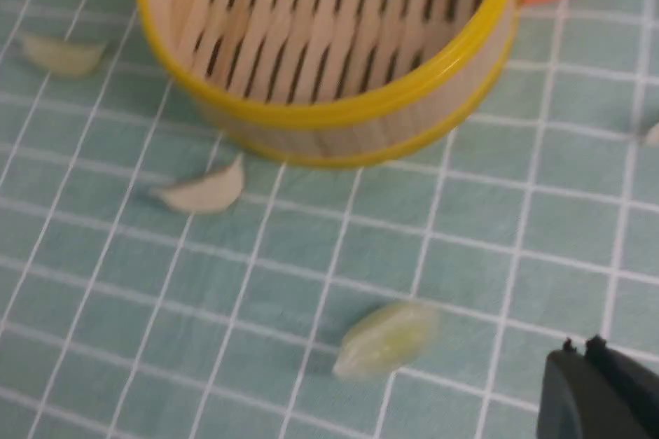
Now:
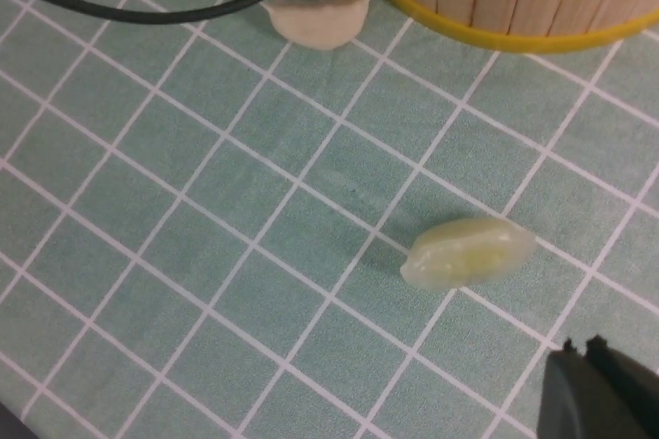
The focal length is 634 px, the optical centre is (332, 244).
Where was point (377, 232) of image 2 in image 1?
[312, 343]
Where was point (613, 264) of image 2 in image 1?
[518, 308]
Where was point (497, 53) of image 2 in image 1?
[361, 168]
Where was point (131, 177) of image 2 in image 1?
[89, 364]
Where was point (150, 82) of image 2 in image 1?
[85, 279]
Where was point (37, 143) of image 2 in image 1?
[1, 361]
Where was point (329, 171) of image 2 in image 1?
[256, 304]
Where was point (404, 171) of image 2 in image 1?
[318, 285]
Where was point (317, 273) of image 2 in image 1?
[271, 395]
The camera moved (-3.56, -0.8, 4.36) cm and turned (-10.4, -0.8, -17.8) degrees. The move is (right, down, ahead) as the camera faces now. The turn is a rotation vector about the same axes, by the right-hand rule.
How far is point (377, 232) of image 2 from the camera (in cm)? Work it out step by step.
In image 1: (312, 343)
Lens distortion: small
Corrected for the turn = (312, 343) rotated by (10.4, 0.8, 17.8) degrees = (310, 220)
Disparity in x = 310 - 377 = -67 px
Pixels from centre = 310 - 332 = -22 px
Depth = (focal length * move right - pixels from centre * move ahead) / disparity = (634 * (-3.56) - (-22) * 4.36) / (-67) = (-2257.04 - (-95.92)) / (-67) = -2161.12 / (-67) = 32.3 cm
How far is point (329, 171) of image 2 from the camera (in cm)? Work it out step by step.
In image 1: (256, 304)
Lens distortion: small
Corrected for the turn = (256, 304) rotated by (10.4, 0.8, 17.8) degrees = (268, 166)
Disparity in x = 268 - 329 = -61 px
Pixels from centre = 268 - 332 = -64 px
Depth = (focal length * move right - pixels from centre * move ahead) / disparity = (634 * (-3.56) - (-64) * 4.36) / (-61) = (-2257.04 - (-279.04)) / (-61) = -1978 / (-61) = 32.4 cm
